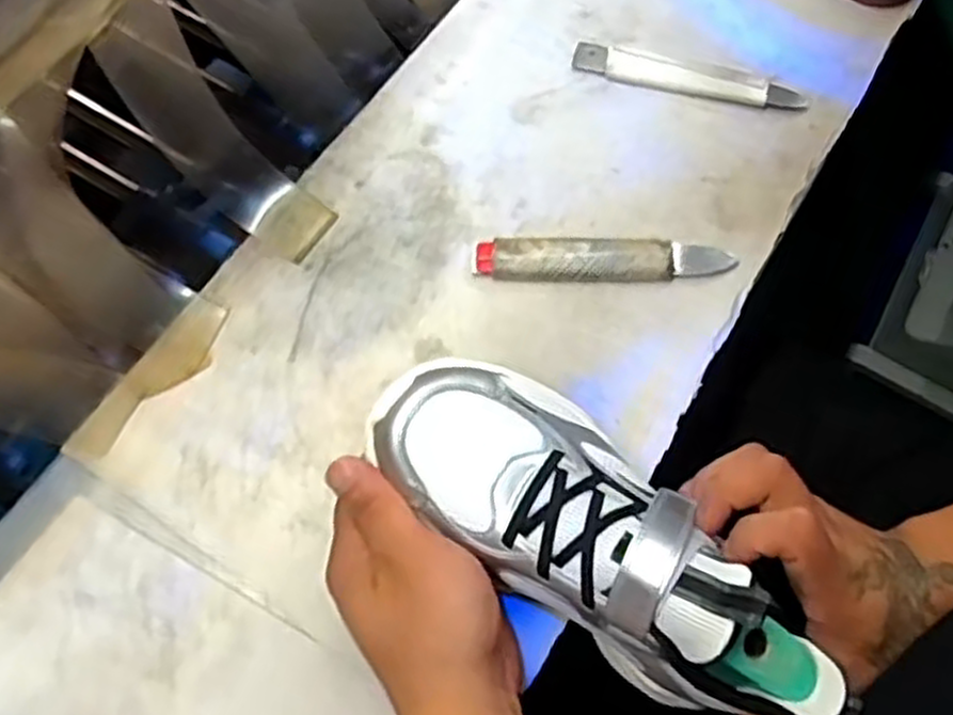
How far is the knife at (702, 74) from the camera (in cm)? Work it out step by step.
Edge pixels: (573, 54), (809, 102)
Physical span parallel to the image plane ≈ 17.3 cm
Span in pixels = sqrt((809 - 573)^2 + (102 - 54)^2) = 241 px
Focal length ≈ 830 px
Distance = focal length * physical span / span in pixels = 830 * 17.3 / 241 = 59.6 cm
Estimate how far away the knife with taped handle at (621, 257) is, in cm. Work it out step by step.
Edge pixels: (473, 259), (737, 259)
Physical span parallel to the image plane ≈ 16.9 cm
Span in pixels = 737 - 473 = 264 px
Distance = focal length * physical span / span in pixels = 830 * 16.9 / 264 = 53.1 cm
